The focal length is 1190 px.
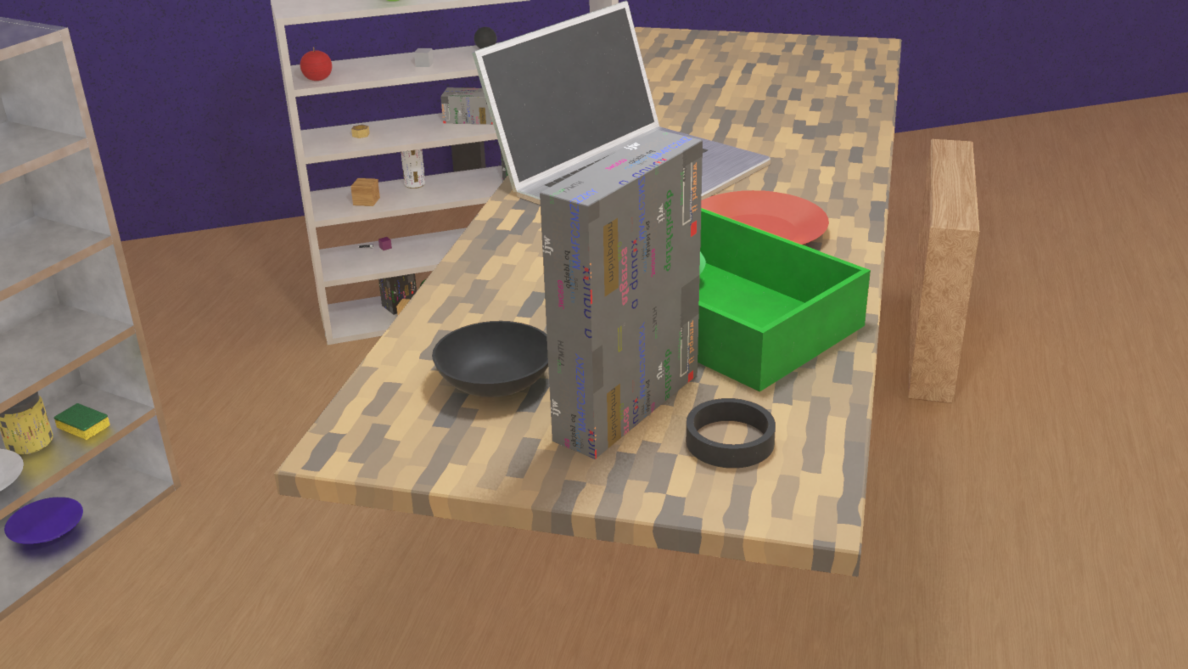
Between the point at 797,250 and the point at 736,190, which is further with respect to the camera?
the point at 736,190

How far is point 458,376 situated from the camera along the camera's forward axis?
133.4 cm

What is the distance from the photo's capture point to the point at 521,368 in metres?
1.353

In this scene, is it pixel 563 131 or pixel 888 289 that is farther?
pixel 888 289

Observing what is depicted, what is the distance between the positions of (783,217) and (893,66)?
0.749 m

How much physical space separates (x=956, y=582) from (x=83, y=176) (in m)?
1.806

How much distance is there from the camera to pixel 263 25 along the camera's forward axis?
3468 mm

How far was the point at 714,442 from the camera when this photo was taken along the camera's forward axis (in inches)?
46.63

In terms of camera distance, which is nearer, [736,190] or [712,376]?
[712,376]

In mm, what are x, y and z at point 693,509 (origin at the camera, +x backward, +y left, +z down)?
(-1132, -95, 167)

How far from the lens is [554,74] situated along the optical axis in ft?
5.976

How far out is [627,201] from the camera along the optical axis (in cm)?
111.5

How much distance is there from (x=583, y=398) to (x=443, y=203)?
1886 mm

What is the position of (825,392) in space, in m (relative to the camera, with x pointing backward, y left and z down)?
(-1.302, -0.253, 0.064)

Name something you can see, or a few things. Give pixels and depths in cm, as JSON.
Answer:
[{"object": "laptop", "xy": [581, 104], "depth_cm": 186.4}, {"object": "bowl", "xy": [492, 357], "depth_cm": 136.8}]

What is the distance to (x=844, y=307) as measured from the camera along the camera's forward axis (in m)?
1.375

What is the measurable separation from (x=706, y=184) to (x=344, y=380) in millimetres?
1431

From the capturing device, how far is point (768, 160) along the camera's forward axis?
1.856 metres
